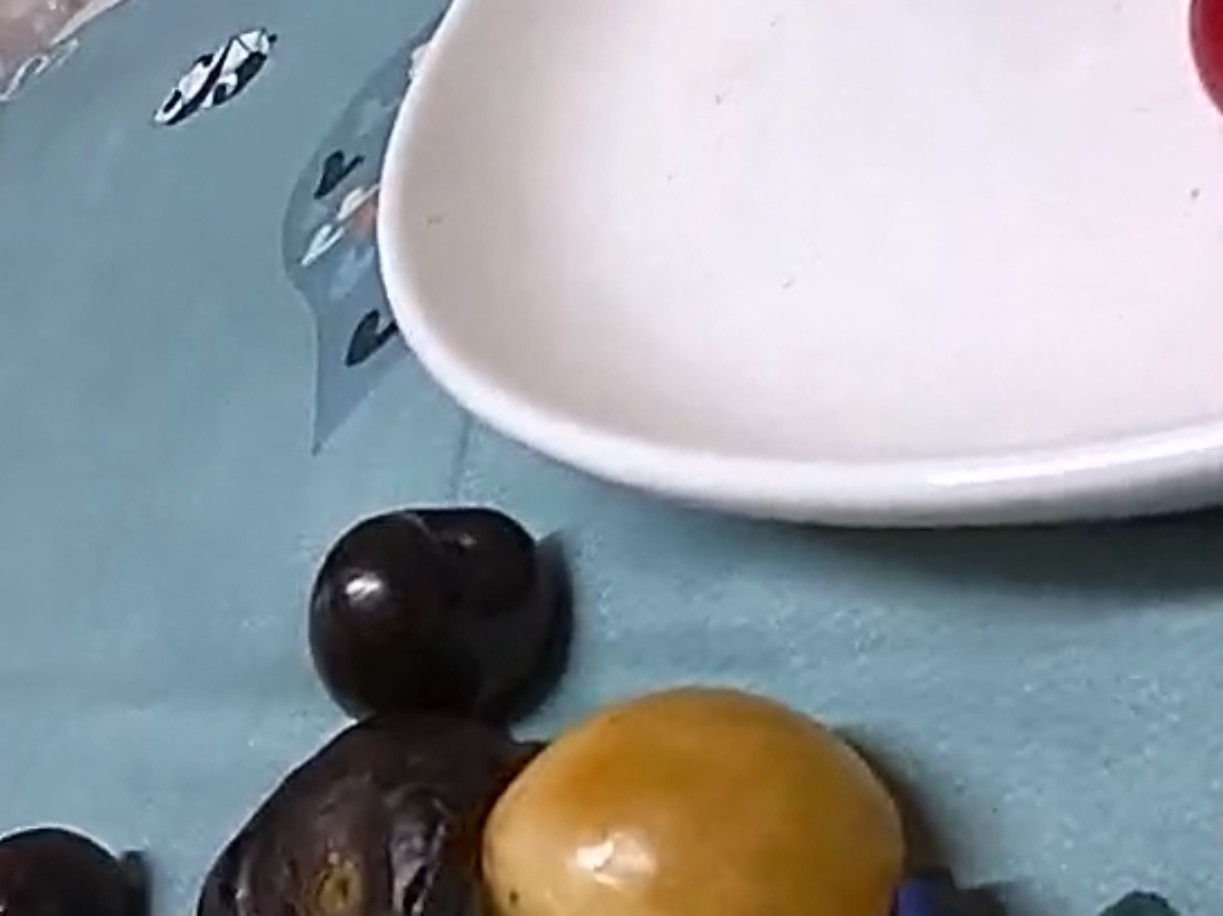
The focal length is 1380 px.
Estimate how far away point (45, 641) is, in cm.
26.8
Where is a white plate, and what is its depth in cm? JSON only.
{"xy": [720, 310], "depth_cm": 18.8}
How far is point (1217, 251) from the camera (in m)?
0.15
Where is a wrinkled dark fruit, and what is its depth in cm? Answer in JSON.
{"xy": [325, 888], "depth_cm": 14.8}
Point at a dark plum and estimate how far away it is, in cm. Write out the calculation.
Position in the image: (426, 608)
Edges: (310, 600), (571, 628)
Span in the image = sqrt((571 - 310)**2 + (628 - 600)**2) = 262 px
Real span ~ 3.3 cm
Distance from the camera = focal length * real span / span in the image = 1380 * 3.3 / 262 = 17.4 cm
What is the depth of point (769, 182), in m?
0.20
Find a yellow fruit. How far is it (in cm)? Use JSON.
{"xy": [693, 888], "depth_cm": 11.1}
